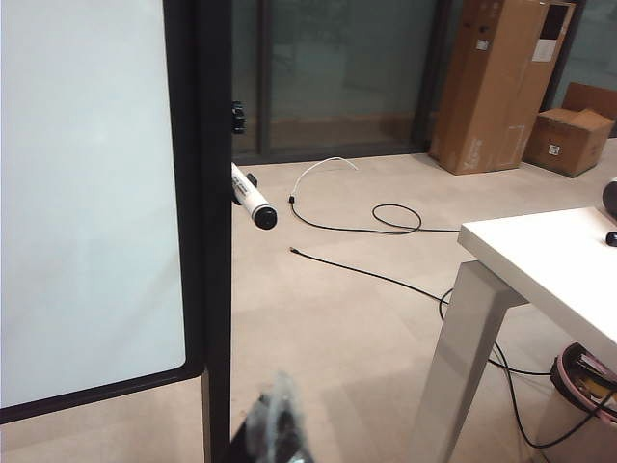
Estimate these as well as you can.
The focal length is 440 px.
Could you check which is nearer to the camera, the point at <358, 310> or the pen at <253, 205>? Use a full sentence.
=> Of the point at <358, 310> and the pen at <253, 205>, the one in front from the camera's view is the pen at <253, 205>.
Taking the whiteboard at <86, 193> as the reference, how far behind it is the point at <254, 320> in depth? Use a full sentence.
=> The distance from the camera to the point at <254, 320> minus the distance to the whiteboard at <86, 193> comes out to 3.6 ft.
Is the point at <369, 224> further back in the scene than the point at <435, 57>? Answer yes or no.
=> No.
